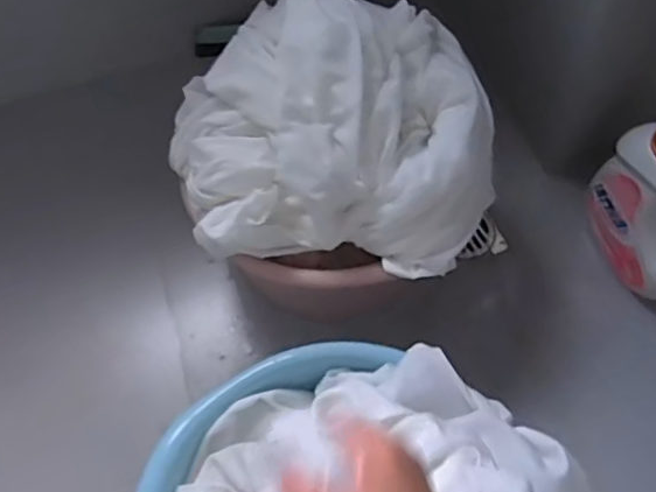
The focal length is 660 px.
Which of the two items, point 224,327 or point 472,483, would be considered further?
point 224,327

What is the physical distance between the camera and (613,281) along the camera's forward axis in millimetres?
857

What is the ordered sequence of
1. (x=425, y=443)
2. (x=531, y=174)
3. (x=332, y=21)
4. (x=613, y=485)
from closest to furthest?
(x=425, y=443) → (x=332, y=21) → (x=613, y=485) → (x=531, y=174)

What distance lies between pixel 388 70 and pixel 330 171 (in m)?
0.116

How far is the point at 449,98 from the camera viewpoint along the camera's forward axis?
649 mm

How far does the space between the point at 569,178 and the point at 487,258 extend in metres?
0.152

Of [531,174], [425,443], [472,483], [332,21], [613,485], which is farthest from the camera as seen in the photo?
[531,174]

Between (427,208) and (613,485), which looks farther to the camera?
(613,485)

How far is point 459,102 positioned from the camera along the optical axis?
2.121 ft

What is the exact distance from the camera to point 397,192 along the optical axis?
24.76 inches

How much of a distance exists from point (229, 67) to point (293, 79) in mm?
92

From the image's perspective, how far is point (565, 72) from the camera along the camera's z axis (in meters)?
0.796

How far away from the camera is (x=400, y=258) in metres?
0.669

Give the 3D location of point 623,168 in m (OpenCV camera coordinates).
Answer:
(0.338, -0.090, 0.754)

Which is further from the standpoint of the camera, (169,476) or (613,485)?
(613,485)

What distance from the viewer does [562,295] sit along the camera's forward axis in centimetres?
88.1

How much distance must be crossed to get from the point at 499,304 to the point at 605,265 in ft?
0.475

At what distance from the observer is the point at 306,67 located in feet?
1.943

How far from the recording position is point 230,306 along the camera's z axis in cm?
87.5

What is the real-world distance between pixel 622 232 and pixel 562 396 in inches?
8.87

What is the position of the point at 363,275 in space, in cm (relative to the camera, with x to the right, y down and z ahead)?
(3.6, 2.9, 67.4)

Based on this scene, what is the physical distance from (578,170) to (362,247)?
35.7 centimetres

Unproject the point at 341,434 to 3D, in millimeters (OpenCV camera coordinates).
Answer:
(6, 90, 331)
